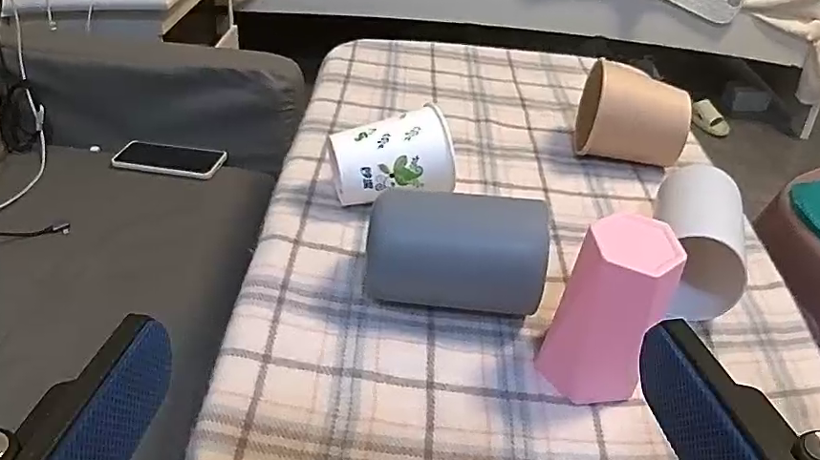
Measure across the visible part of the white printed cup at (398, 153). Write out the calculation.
Real size ≈ 8.8 cm
Opposite edges: (329, 165), (452, 145)
Size in the image = √((452 − 329)² + (165 − 145)²) = 125 px
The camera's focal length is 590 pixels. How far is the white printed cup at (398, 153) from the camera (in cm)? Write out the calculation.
Depth = focal length × real size / size in the image = 590 × 8.8 / 125 = 41.5 cm
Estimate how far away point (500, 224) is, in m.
0.327
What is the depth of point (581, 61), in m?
0.715
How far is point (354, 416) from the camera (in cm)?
29.0
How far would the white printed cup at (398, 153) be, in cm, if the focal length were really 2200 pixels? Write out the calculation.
Depth = focal length × real size / size in the image = 2200 × 8.8 / 125 = 154.9 cm
